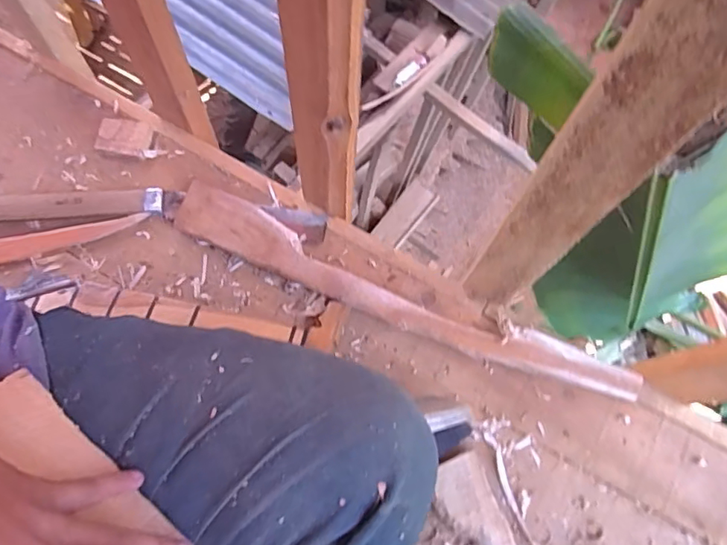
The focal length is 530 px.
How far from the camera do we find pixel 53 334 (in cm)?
39.9

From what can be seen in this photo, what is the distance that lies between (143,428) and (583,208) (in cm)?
31.9

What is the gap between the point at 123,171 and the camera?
623 millimetres

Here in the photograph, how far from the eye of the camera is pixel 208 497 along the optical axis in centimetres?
31.5

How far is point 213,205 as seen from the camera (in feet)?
1.881

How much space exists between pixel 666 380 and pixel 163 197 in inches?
21.71

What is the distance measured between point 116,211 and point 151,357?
29.3cm

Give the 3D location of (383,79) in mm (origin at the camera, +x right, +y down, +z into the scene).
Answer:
(66, -643, 1776)

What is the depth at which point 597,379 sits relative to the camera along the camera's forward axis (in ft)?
1.712

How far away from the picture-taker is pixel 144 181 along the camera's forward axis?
62.3 centimetres

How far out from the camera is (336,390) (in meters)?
0.329

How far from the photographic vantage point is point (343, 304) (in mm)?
554

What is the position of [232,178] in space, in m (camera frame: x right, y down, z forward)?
(-0.151, -0.108, 0.614)

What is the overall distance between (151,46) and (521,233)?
1.232 feet

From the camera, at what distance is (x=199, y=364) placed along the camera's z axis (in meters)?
0.352

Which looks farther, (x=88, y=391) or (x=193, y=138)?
(x=193, y=138)

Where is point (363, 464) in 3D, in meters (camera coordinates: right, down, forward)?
(0.000, 0.110, 0.304)

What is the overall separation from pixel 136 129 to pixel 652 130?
55.0 centimetres

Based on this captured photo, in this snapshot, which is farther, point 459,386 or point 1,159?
point 1,159

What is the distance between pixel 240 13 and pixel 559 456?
1.559m

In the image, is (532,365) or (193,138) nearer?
(532,365)

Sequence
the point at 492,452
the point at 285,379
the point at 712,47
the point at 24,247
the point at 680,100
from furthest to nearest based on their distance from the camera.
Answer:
the point at 24,247
the point at 492,452
the point at 285,379
the point at 680,100
the point at 712,47

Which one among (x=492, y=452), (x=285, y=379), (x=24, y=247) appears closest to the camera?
(x=285, y=379)
